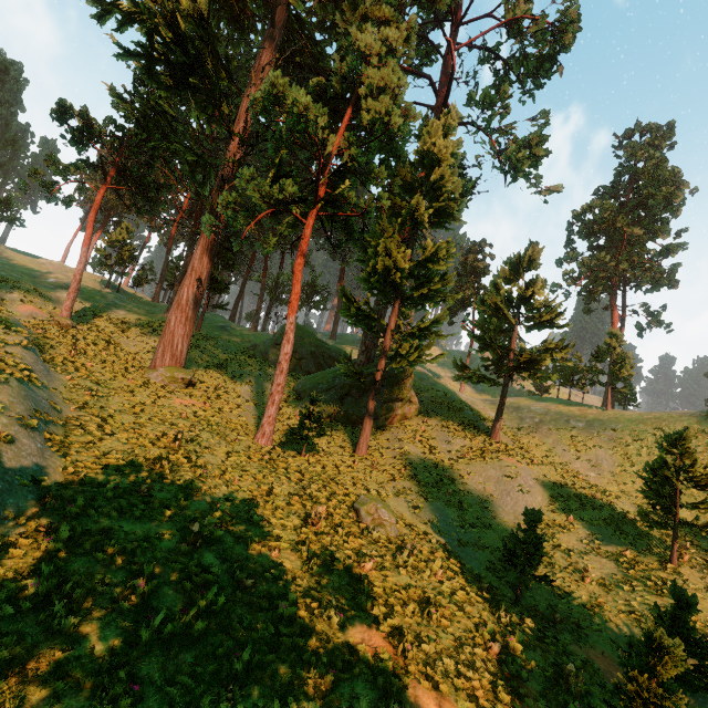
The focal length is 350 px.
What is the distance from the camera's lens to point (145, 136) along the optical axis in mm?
28031

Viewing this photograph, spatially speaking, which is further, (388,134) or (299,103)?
(388,134)

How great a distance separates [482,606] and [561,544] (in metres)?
8.15

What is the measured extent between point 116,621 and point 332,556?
6.17 meters

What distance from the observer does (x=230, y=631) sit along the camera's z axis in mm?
7770

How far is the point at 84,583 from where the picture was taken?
7.48m

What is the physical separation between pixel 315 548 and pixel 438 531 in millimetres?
7128

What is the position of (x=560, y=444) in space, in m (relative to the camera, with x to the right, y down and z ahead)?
(18.63, 8.14, 31.97)

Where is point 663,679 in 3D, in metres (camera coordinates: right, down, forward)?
(5.77, 6.08, 6.61)

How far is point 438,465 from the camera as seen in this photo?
75.8 feet

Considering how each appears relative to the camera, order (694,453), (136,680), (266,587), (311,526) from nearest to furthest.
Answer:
(136,680) < (266,587) < (311,526) < (694,453)

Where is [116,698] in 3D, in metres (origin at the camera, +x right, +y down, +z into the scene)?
(-3.95, 5.73, 5.89)

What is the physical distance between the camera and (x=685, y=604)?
10.1m

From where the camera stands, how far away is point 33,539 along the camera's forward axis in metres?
8.16

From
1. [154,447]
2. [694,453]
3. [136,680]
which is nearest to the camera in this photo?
[136,680]

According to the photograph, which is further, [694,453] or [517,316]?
[517,316]

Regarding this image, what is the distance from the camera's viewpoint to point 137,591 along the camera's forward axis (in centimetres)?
753

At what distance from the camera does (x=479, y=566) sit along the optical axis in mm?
15375

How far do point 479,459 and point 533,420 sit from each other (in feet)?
53.2

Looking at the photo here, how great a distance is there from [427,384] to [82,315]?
33.6m

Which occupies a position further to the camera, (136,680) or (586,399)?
(586,399)

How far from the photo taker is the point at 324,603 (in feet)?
30.0

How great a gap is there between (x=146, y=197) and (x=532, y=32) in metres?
36.1
